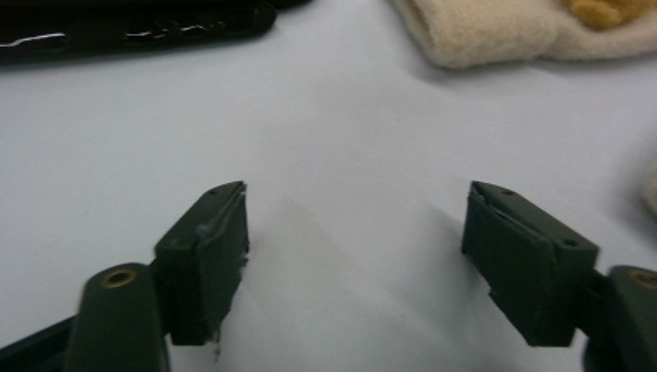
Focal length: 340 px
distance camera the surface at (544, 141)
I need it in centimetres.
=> approx. 12.9 centimeters
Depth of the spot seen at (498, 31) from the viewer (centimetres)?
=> approx. 12.9 centimeters
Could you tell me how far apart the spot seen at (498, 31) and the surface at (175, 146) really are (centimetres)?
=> approx. 13.1 centimeters
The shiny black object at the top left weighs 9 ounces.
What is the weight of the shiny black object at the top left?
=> 9 ounces
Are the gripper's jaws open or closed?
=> Open
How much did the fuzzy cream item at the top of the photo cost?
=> The photo doesn't show what it cost, so I can't tell.
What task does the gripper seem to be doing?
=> Possibly picking up items from a white surface
